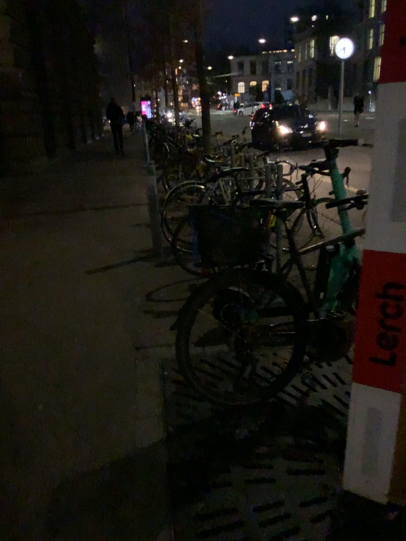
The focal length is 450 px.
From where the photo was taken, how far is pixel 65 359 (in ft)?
8.93

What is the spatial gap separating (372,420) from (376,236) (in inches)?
27.4

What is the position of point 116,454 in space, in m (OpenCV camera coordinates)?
(-0.38, 0.83, 1.97)

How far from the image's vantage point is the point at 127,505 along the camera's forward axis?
5.61ft

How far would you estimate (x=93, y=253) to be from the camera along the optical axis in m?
4.62

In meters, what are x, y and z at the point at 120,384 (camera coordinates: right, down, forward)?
(-0.45, 0.66, 2.47)

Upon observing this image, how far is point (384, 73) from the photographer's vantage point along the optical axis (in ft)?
4.22

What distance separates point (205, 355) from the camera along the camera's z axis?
2.61 metres

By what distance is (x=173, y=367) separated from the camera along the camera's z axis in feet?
8.58

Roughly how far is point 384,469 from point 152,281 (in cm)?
259

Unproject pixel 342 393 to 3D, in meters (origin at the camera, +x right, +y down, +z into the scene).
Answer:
(0.74, 0.68, 2.37)

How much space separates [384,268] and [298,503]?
0.97 m

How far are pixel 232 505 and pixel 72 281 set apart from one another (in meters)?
2.69

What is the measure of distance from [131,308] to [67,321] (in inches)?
18.3

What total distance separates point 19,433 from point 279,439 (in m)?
1.21

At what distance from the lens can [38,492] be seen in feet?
5.80

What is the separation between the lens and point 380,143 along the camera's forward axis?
133cm

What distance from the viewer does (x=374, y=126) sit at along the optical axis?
4.39 feet
